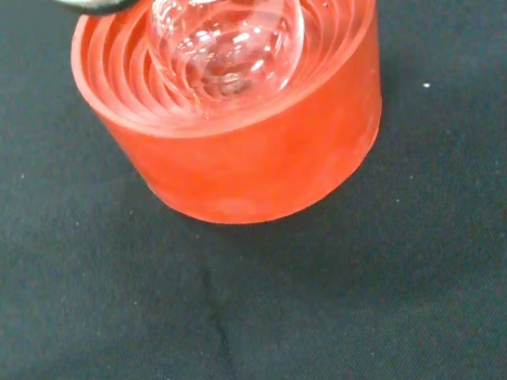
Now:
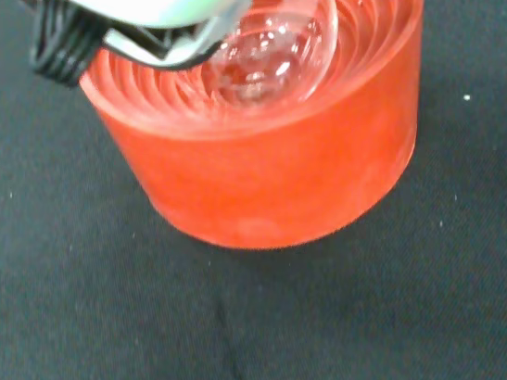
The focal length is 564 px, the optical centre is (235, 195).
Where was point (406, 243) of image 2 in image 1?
[366, 217]
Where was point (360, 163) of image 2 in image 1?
[323, 150]
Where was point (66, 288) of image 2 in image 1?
[74, 259]
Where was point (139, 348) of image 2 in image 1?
[138, 309]
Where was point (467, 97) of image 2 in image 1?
[427, 85]
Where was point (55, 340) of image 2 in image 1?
[66, 303]
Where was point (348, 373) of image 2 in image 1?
[313, 329]
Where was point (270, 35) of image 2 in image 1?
[245, 36]
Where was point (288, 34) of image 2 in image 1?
[261, 37]
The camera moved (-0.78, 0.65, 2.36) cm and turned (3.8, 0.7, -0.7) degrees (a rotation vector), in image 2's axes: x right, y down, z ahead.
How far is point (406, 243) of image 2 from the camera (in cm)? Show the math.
Match in image 1: (366, 217)
Lens distortion: small
Without the rotation = (366, 217) rotated by (-3.8, -0.7, 0.7) degrees = (359, 256)
Parallax in x = 359 - 406 = -47 px
Pixels from centre = 359 - 235 = 124 px
Depth = (focal length * move right - pixels from centre * move ahead) / parallax = (564 * (-0.78) - 124 * 2.36) / (-47) = (-439.92 - 292.64) / (-47) = -732.56 / (-47) = 15.6 cm
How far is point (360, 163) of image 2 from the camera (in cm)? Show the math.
Match in image 1: (323, 150)
Lens distortion: small
Without the rotation = (323, 150) rotated by (-3.8, -0.7, 0.7) degrees = (316, 189)
Parallax in x = 316 - 360 = -44 px
Pixels from centre = 316 - 235 = 81 px
Depth = (focal length * move right - pixels from centre * move ahead) / parallax = (564 * (-0.78) - 81 * 2.36) / (-44) = (-439.92 - 191.16) / (-44) = -631.08 / (-44) = 14.3 cm
